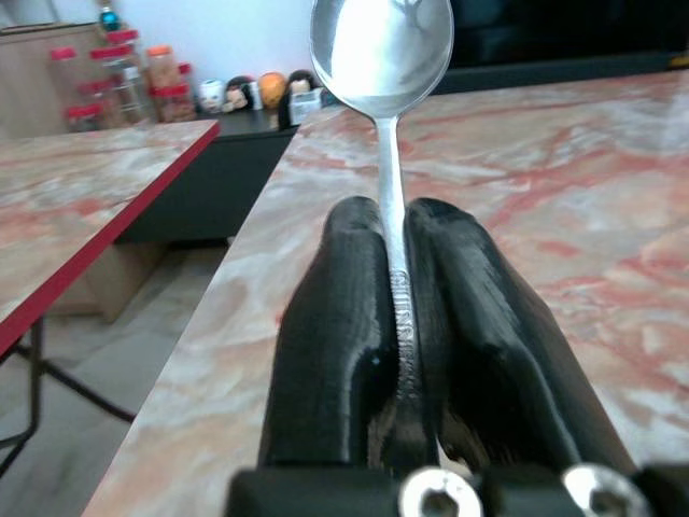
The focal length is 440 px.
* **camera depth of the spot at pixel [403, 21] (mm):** 124
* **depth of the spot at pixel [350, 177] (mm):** 483
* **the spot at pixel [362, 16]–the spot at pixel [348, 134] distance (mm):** 517
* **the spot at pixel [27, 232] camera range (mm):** 457
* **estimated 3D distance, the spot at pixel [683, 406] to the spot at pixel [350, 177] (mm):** 356
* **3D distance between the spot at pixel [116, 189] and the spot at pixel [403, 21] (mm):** 528
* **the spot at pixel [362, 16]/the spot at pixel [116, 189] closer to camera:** spot at pixel [362, 16]
